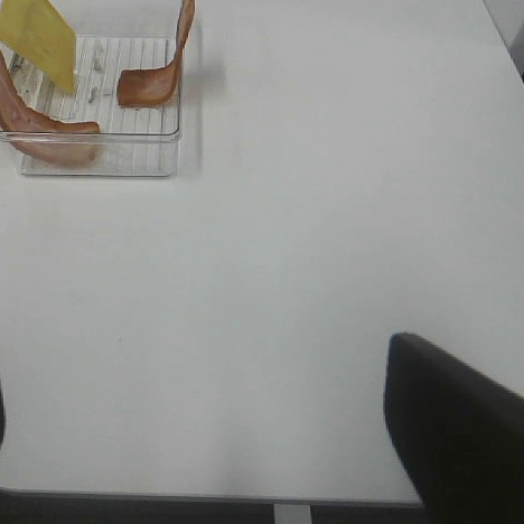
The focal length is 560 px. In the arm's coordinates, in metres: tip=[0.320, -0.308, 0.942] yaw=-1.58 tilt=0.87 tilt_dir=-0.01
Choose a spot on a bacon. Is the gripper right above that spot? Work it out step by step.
Bacon: at (28, 127)
Going straight down, the gripper lands at: (174, 480)
Gap right in the picture ~ -0.106 m
Gap up in the picture ~ 0.232 m
Picture right, in the arm's axes = (cos(yaw), sin(yaw)) = (cos(-1.58), sin(-1.58)) = (-0.009, -1.000)
Picture up, in the arm's axes = (-sin(yaw), cos(yaw)) = (1.000, -0.009)
Move = gap right * picture right + gap up * picture up = -0.106 * (-0.009, -1.000) + 0.232 * (1.000, -0.009) = (0.233, 0.104) m
Target = tip + move = (0.320, -0.308) + (0.233, 0.104) = (0.553, -0.204) m
Distance to move = sqrt(0.233**2 + 0.104**2) = 0.255 m
Lined up (within 0.02 m)? 0.255 >= 0.02, so no
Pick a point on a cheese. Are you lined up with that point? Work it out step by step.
Cheese: at (35, 33)
Going straight down, the gripper lands at: (174, 480)
Gap right in the picture ~ -0.113 m
Gap up in the picture ~ 0.331 m
Picture right, in the arm's axes = (cos(yaw), sin(yaw)) = (cos(-1.58), sin(-1.58)) = (-0.009, -1.000)
Picture up, in the arm's axes = (-sin(yaw), cos(yaw)) = (1.000, -0.009)
Move = gap right * picture right + gap up * picture up = -0.113 * (-0.009, -1.000) + 0.331 * (1.000, -0.009) = (0.332, 0.110) m
Target = tip + move = (0.320, -0.308) + (0.332, 0.110) = (0.652, -0.198) m
Distance to move = sqrt(0.332**2 + 0.110**2) = 0.350 m
Lined up (within 0.02 m)? 0.350 >= 0.02, so no
